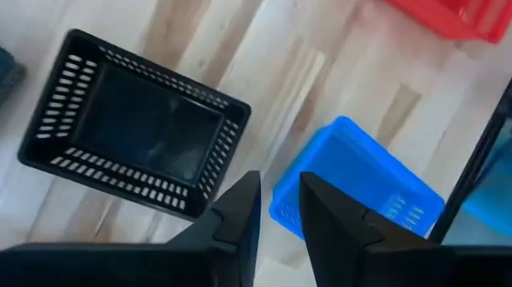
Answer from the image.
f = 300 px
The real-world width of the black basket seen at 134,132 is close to 15.4cm.
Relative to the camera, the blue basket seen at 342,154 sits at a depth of 33.2cm.
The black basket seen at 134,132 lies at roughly 29.4cm from the camera.
